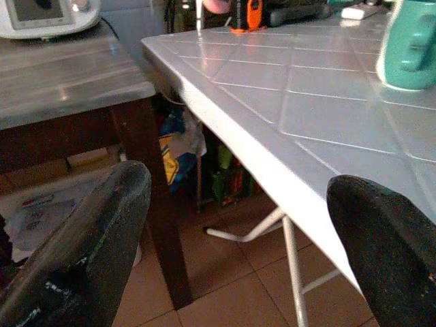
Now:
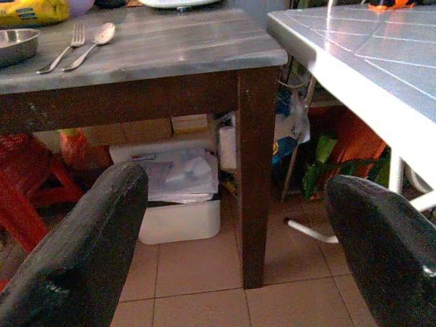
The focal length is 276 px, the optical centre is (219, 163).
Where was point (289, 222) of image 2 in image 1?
[208, 230]
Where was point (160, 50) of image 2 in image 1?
[19, 95]
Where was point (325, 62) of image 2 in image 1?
[188, 90]
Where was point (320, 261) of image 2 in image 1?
[242, 260]
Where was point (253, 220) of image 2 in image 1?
[165, 242]
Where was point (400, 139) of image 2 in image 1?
[248, 157]
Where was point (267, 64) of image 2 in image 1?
[136, 97]
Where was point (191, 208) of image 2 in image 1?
hidden
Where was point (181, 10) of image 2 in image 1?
[47, 41]
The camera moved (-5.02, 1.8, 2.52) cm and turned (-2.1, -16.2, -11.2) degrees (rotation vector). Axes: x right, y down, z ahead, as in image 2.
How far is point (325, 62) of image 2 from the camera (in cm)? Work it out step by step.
Same point in image 1: (188, 90)
Lens distortion: small
With the camera's turn undone = (188, 90) rotated by (2.1, 16.2, 11.2) degrees = (283, 81)
Disparity in x = 283 − 325 = -42 px
Pixels from centre = 283 − 219 = 64 px
Depth = (focal length × move right − pixels from centre × move ahead) / disparity = (276 × (-5.02) − 64 × 2.52) / (-42) = (-1385.52 − 161.28) / (-42) = -1546.8 / (-42) = 36.8 cm
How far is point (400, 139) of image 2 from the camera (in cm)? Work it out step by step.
Same point in image 1: (248, 157)
Lens distortion: small
With the camera's turn undone = (248, 157) rotated by (2.1, 16.2, 11.2) degrees = (333, 160)
Disparity in x = 333 − 400 = -67 px
Pixels from centre = 333 − 219 = 114 px
Depth = (focal length × move right − pixels from centre × move ahead) / disparity = (276 × (-5.02) − 114 × 2.52) / (-67) = (-1385.52 − 287.28) / (-67) = -1672.8 / (-67) = 25.0 cm
